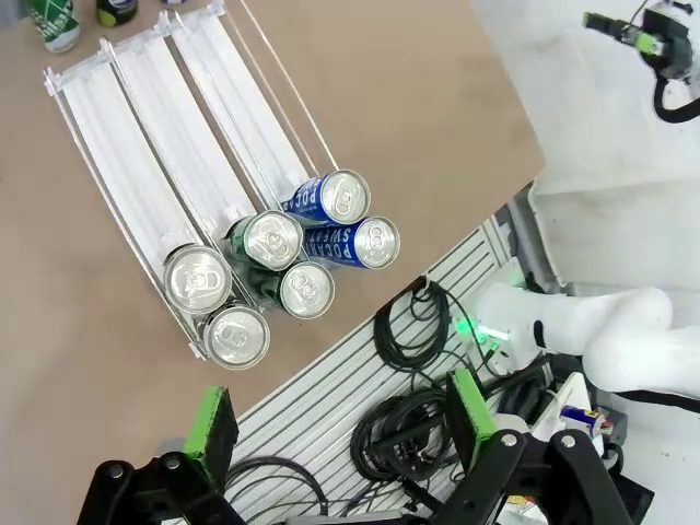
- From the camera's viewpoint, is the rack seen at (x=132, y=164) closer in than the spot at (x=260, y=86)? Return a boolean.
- true
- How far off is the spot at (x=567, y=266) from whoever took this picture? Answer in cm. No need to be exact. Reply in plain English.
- The range from the camera to the spot at (x=567, y=266) is 189 cm.
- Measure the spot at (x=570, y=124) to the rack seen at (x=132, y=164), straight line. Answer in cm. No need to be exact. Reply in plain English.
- From the spot at (x=570, y=124) to the rack seen at (x=132, y=164) it is 173 cm.
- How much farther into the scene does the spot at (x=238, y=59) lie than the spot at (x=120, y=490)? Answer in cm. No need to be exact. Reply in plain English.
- Seen from the camera, the spot at (x=238, y=59) lies further off than the spot at (x=120, y=490) by about 36 cm.
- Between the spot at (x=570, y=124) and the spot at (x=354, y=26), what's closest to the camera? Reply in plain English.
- Of the spot at (x=354, y=26) and the spot at (x=570, y=124), the one nearer the lens is the spot at (x=354, y=26).
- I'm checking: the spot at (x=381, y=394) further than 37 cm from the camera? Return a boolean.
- true
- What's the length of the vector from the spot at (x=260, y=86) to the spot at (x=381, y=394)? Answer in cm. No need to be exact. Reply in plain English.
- In the real scene, the spot at (x=260, y=86) and the spot at (x=381, y=394) are separated by 57 cm, point to point.
